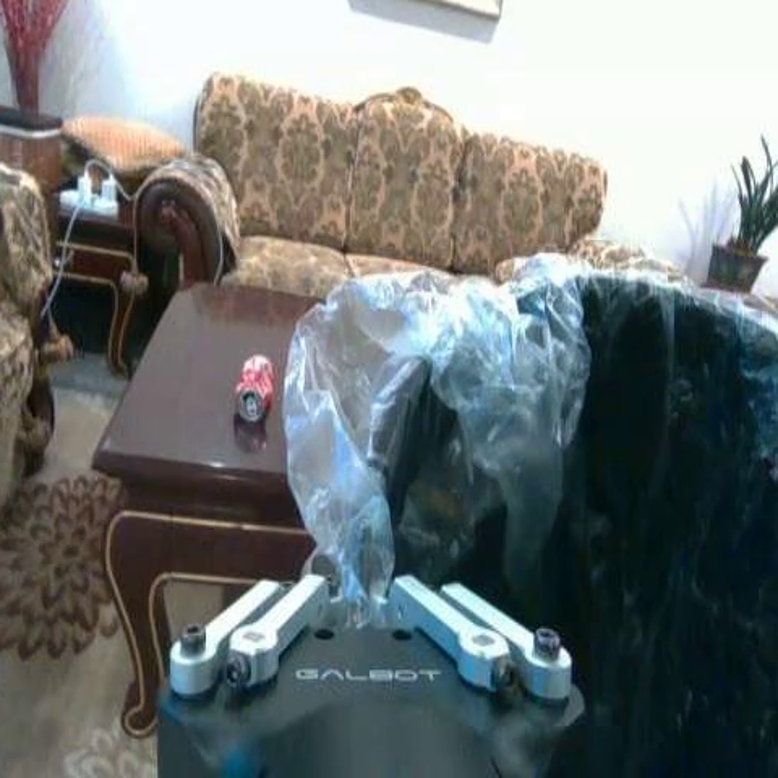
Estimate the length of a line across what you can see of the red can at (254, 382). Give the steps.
Real span ≈ 13.3 cm
Edge pixels: (254, 355), (254, 422)
Span in the image = 422 − 355 = 67 px
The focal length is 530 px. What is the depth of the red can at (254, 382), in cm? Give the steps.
Distance from the camera = focal length × real span / span in the image = 530 × 13.3 / 67 = 105.2 cm
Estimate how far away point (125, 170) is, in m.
2.147
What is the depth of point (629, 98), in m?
2.829
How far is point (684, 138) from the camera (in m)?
2.908
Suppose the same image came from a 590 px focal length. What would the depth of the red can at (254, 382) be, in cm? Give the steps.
Distance from the camera = focal length × real span / span in the image = 590 × 13.3 / 67 = 117.1 cm
